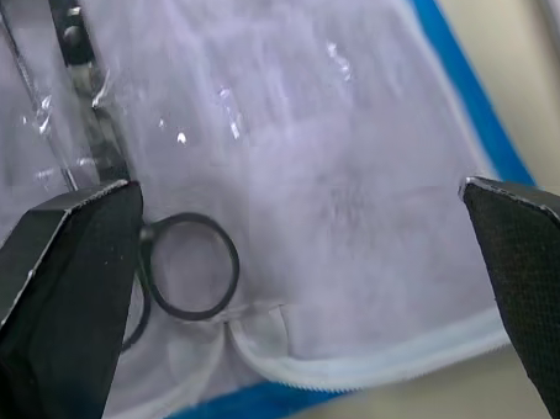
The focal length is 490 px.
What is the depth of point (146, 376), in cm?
11.1
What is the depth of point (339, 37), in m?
0.155
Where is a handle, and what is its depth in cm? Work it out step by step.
Pixel: (154, 233)
Endpoints: (174, 216), (208, 318)
Size in the image = sqrt((208 - 174)**2 + (318 - 216)**2) = 108 px
Physical size ~ 2.7 cm
Depth = focal length * physical size / size in the image = 490 * 2.7 / 108 = 12.2 cm
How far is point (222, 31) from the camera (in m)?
0.154
